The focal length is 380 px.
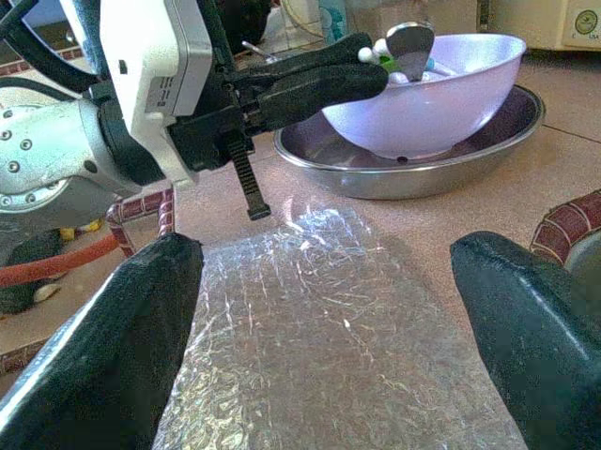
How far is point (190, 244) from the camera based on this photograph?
0.300 feet

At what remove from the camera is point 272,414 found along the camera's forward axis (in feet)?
0.454

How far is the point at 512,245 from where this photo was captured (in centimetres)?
8.1

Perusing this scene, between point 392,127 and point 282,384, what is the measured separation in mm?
156

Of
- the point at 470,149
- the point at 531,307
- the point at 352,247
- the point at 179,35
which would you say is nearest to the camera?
the point at 531,307

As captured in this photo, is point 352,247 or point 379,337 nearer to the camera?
point 379,337

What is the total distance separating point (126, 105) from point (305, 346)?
4.78 inches

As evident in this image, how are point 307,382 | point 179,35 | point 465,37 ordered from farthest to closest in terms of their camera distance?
point 465,37 > point 307,382 > point 179,35

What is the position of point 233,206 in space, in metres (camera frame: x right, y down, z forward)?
(-0.049, -0.009, 0.282)

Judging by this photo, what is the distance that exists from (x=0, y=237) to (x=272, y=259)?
0.462 ft

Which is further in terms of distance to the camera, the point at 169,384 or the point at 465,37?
the point at 465,37

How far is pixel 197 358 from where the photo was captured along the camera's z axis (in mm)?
169

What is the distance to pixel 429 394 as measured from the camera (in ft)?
0.431

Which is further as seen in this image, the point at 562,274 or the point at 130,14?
the point at 130,14

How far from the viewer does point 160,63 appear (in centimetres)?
12.2

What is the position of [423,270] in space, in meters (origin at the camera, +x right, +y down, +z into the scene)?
(0.060, 0.025, 0.184)

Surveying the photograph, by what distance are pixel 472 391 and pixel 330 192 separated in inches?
6.35

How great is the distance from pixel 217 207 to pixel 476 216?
0.178m

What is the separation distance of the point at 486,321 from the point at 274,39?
82.1 centimetres

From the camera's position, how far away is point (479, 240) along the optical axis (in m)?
0.087

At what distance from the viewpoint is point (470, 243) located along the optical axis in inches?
3.48

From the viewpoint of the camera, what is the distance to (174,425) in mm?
145

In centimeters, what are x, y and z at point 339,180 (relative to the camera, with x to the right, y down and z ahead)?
(2.4, -2.3, 22.8)
